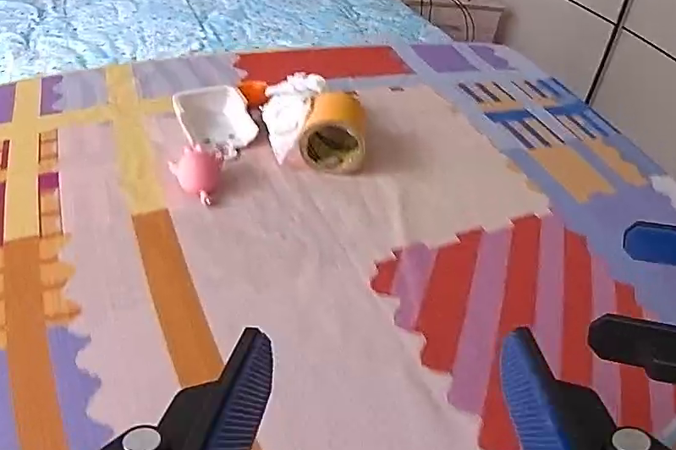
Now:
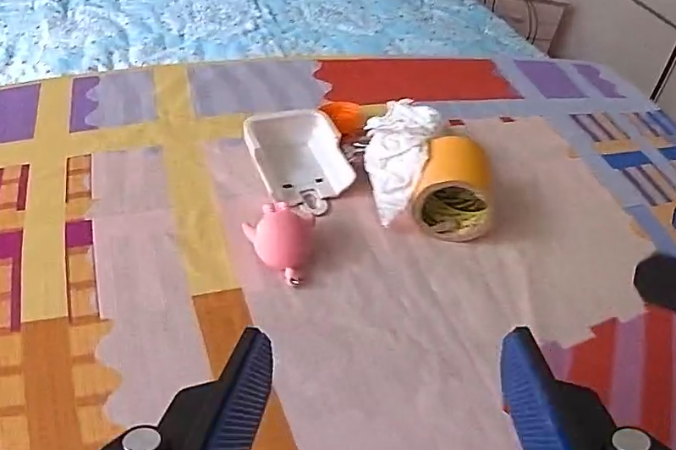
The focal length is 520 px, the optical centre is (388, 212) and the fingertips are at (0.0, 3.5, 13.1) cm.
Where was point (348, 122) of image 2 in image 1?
[256, 95]
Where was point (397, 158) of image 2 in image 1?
[287, 111]
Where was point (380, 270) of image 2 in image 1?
[275, 193]
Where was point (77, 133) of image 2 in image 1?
[46, 116]
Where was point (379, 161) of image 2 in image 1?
[273, 114]
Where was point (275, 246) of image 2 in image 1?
[192, 176]
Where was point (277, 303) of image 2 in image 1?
[194, 216]
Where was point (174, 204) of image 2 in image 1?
[121, 158]
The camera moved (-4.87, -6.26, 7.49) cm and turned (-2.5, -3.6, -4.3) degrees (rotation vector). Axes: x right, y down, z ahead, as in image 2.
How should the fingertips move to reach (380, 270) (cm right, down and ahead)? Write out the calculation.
In image 1: (275, 193)
Lens distortion: small
Corrected for the turn = (275, 193) rotated by (2.5, 3.6, 4.3) degrees = (311, 163)
Shift in y = 163 - 270 = -107 px
Pixels from centre = 163 - 212 = -49 px
Depth = (focal length × move down - pixels from centre × move ahead) / shift = (520 × (-6.26) - (-49) × 7.49) / (-107) = (-3255.2 - (-367.01)) / (-107) = -2888.19 / (-107) = 27.0 cm
Right of the camera = (x - centre x) × depth / focal length = (380 - 388) × 27.0 / 520 = -0.4 cm
Down from the camera = (y - centre y) × depth / focal length = (270 - 212) × 27.0 / 520 = 3.0 cm
Offset = (right, down, depth) - fingertips = (-0.4, 3.0, 27.0) - (0.0, 3.5, 13.1) = (-0.4, -0.5, 13.9) cm
Is that point where the fingertips would close? no
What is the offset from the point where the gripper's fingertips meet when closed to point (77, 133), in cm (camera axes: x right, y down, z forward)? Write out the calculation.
In image 1: (46, 116)
Lens distortion: too large to triangulate
Estimated depth ≈ 28.9 cm
Right of the camera ≈ -20.1 cm
Down from the camera ≈ -5.1 cm
Offset = (right, down, depth) - fingertips = (-20.1, -5.1, 28.9) - (0.0, 3.5, 13.1) = (-20.1, -8.6, 15.8) cm
Is that point where the fingertips would close? no
